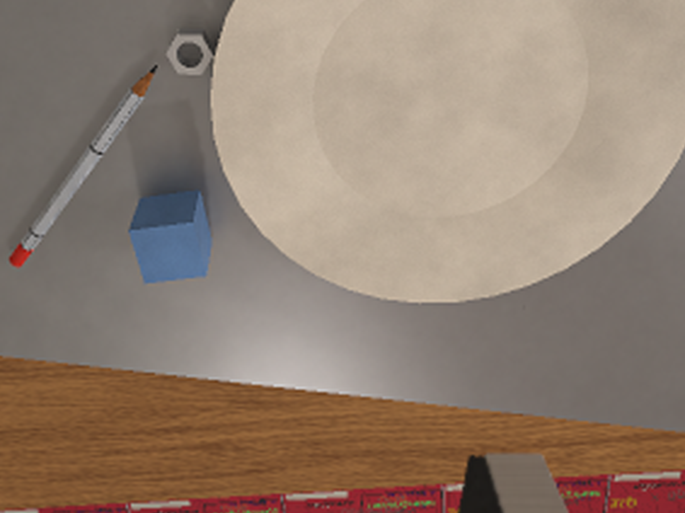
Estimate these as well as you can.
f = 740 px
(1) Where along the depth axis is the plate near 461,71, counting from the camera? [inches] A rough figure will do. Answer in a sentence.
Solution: Relative to the camera, the plate near 461,71 sits at a depth of 14 inches.
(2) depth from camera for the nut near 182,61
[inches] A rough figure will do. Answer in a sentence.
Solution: Looking through the camera, the nut near 182,61 is about 13 inches away.
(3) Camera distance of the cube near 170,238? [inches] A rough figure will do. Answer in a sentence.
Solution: Seen from the camera, the cube near 170,238 lies at a depth of 14 inches.
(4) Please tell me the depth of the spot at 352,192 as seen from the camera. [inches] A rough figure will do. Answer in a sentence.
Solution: The distance from the camera to the spot at 352,192 is 15 inches.
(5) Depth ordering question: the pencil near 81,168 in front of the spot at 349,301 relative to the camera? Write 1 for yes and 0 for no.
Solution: 1
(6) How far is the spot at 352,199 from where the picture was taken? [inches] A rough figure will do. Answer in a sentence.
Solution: From where the picture was taken, the spot at 352,199 is about 15 inches away.
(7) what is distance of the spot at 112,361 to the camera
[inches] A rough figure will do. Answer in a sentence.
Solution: The spot at 112,361 has a depth from the camera of 18 inches.
